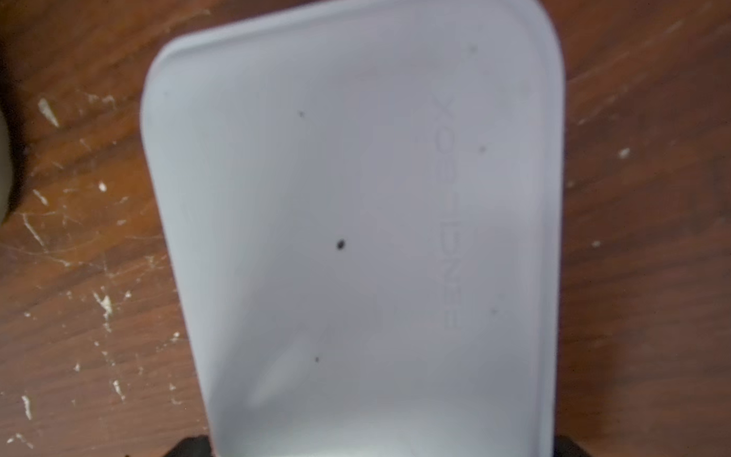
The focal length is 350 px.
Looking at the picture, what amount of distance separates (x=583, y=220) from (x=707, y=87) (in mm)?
34

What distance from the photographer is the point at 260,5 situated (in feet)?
0.32

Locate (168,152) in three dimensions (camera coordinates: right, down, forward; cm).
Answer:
(-4.3, -1.5, 7.8)

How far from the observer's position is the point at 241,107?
74 mm

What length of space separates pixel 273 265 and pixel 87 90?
0.10 meters

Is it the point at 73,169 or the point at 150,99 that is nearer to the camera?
the point at 150,99

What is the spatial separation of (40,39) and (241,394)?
0.418ft

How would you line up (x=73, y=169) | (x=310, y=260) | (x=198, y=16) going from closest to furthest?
(x=310, y=260)
(x=198, y=16)
(x=73, y=169)

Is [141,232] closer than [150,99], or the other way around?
[150,99]

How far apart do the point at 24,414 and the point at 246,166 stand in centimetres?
19.2

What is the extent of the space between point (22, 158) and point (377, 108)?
5.65 inches

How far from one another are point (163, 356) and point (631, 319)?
154 mm

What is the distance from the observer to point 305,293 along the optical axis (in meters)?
0.08

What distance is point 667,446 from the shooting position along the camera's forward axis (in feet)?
0.31

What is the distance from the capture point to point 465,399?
7.3cm

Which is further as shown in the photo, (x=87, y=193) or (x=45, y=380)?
(x=45, y=380)

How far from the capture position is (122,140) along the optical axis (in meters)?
0.12

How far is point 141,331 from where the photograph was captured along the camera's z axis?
132 millimetres

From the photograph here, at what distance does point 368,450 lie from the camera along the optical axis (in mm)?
80

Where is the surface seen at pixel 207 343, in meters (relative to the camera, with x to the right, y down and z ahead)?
(-0.038, 0.026, 0.083)

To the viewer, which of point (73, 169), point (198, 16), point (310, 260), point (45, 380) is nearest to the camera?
point (310, 260)

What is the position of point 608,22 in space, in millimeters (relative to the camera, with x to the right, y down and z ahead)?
(52, -41, 82)

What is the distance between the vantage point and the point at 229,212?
0.08 meters
